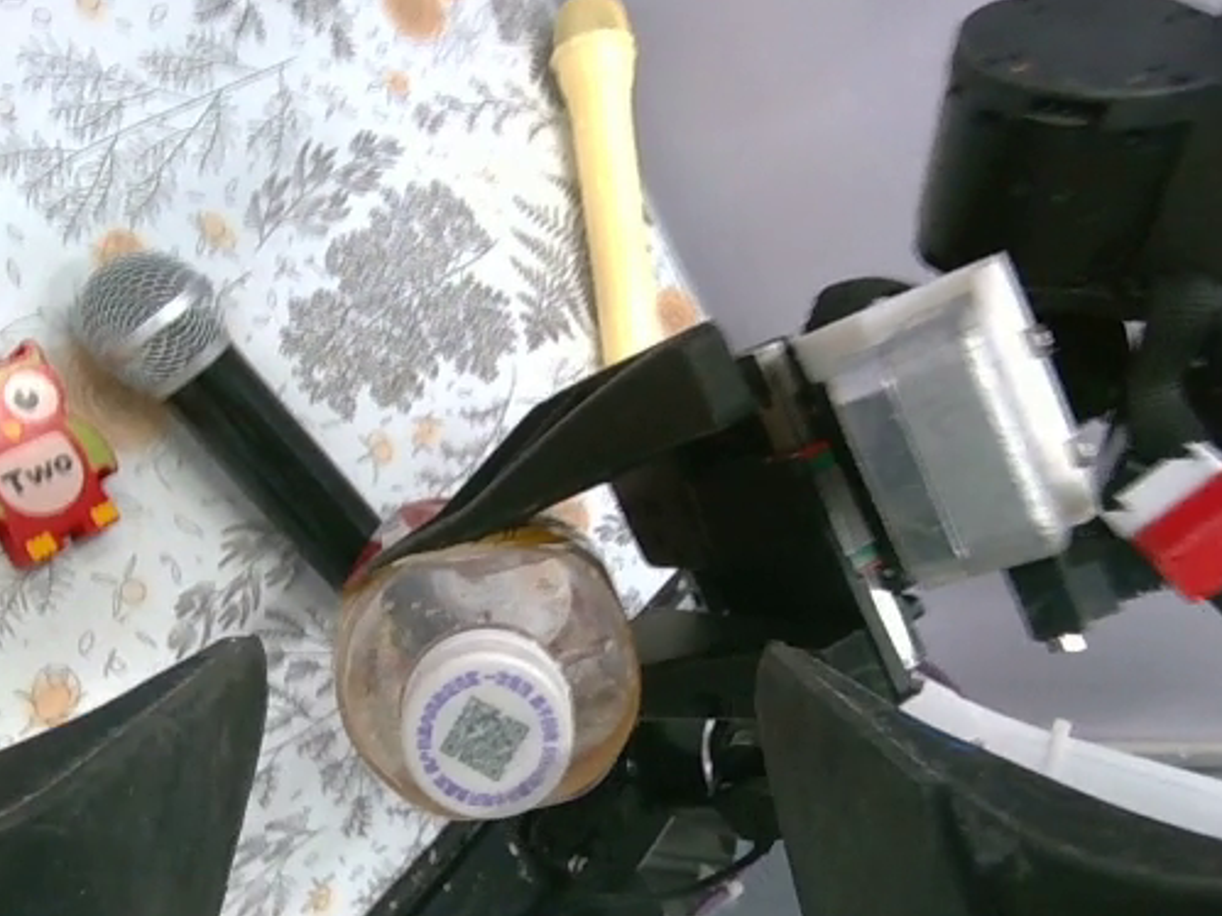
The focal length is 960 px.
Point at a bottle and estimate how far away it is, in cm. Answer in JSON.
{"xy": [486, 652], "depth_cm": 16.2}
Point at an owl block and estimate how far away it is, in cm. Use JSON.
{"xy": [25, 466], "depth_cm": 32.7}
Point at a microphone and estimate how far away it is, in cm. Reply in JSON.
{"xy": [150, 326], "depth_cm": 33.4}
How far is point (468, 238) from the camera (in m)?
0.505
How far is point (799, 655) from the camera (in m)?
0.137
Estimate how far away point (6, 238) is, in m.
0.351
